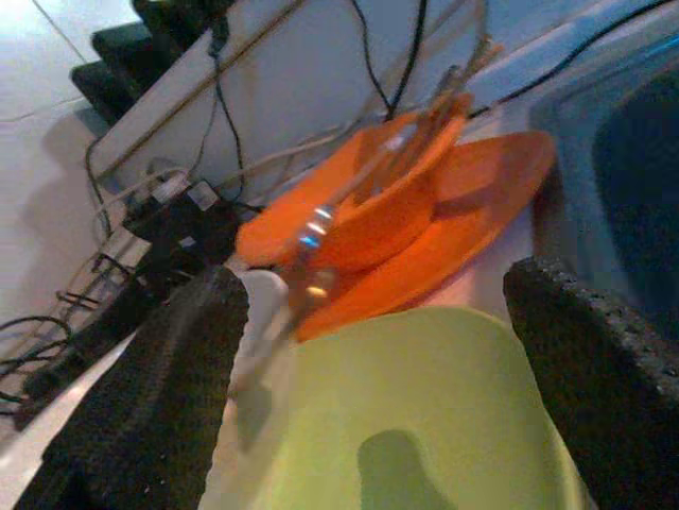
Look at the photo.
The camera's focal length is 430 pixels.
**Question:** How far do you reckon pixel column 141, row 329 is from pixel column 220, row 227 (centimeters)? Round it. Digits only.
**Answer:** 53

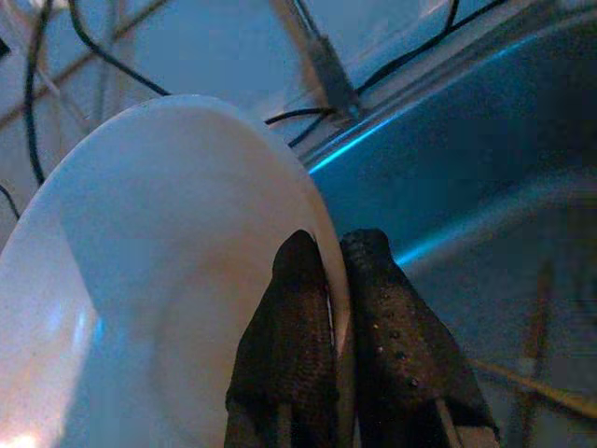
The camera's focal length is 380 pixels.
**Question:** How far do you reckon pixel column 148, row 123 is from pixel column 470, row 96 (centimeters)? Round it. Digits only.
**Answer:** 34

